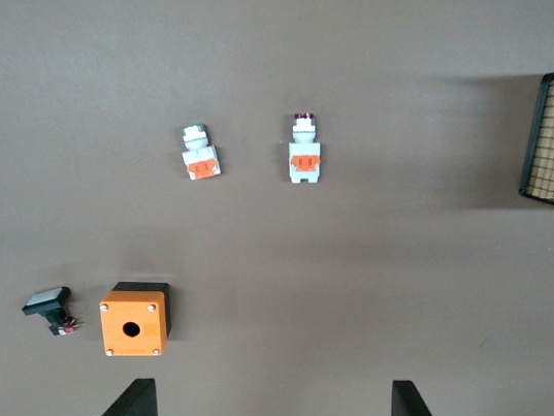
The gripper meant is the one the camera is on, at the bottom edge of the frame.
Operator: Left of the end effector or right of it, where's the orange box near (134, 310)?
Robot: Confirmed: left.
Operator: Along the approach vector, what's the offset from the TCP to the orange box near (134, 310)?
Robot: Roughly 330 millimeters ahead of the tips.
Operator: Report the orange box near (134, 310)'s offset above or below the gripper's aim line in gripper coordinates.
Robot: Shift 39 millimeters down.
